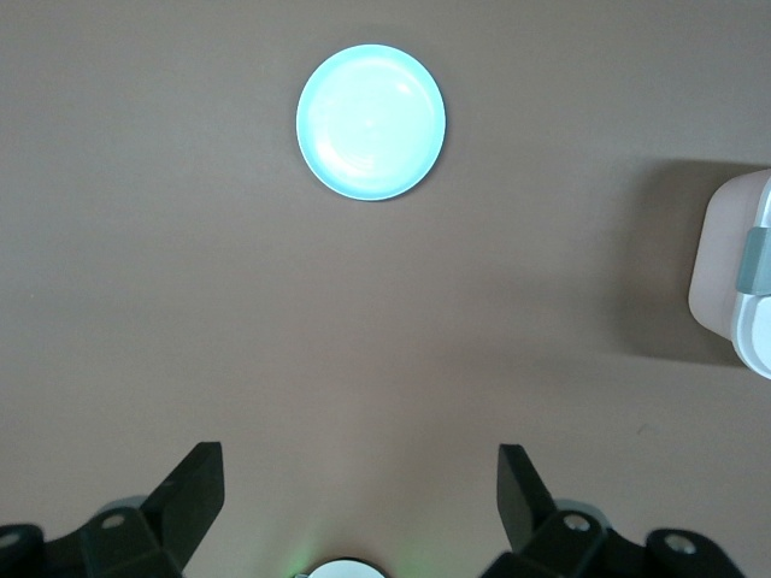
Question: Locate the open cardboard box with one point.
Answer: There isn't an open cardboard box in this view.

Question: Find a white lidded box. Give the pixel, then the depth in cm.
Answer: (741,271), 45.7 cm

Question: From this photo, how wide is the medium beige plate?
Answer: I'd need a view that shows the medium beige plate, and this one doesn't.

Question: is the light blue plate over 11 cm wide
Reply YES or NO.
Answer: YES

